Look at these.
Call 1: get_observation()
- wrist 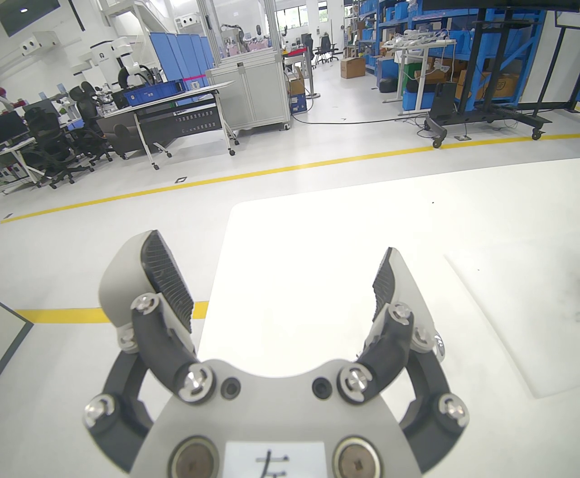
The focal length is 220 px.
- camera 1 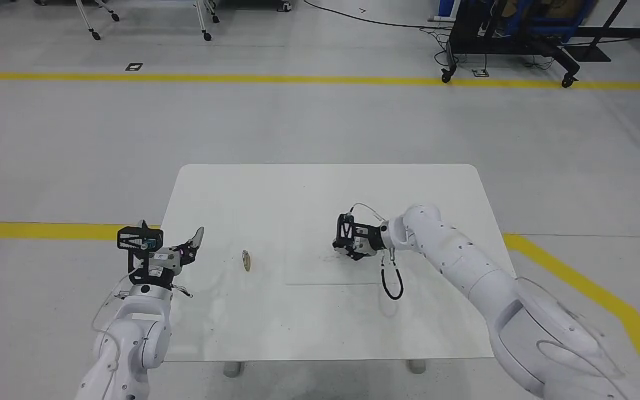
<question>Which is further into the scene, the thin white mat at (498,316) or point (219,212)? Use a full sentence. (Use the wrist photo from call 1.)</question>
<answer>Measured from the camera, the farther of the thin white mat at (498,316) and point (219,212) is point (219,212).</answer>
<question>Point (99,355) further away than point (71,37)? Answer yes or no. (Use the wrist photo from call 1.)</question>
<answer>No</answer>
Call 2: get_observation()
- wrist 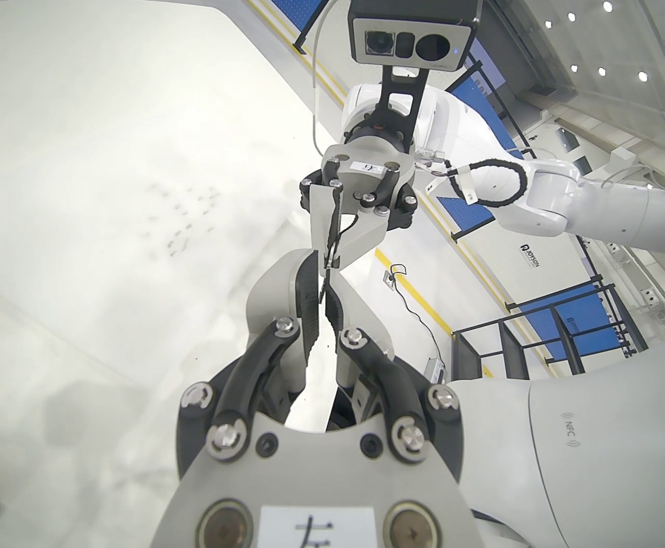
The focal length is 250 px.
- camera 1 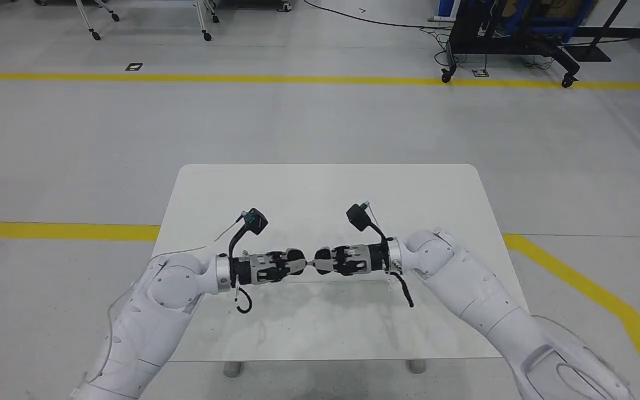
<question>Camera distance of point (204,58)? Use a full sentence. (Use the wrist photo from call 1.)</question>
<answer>The distance between the lens and point (204,58) is 626 cm.</answer>
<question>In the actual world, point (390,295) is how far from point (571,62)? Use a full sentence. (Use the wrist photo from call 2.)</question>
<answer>Point (390,295) and point (571,62) are 488 cm apart.</answer>
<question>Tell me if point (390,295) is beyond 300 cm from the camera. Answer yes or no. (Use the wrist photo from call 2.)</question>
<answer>No</answer>
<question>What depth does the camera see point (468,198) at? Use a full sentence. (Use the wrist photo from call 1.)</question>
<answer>The camera is separated from point (468,198) by 40 cm.</answer>
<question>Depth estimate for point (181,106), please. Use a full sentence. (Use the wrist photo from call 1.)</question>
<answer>From the lens, point (181,106) is about 241 cm away.</answer>
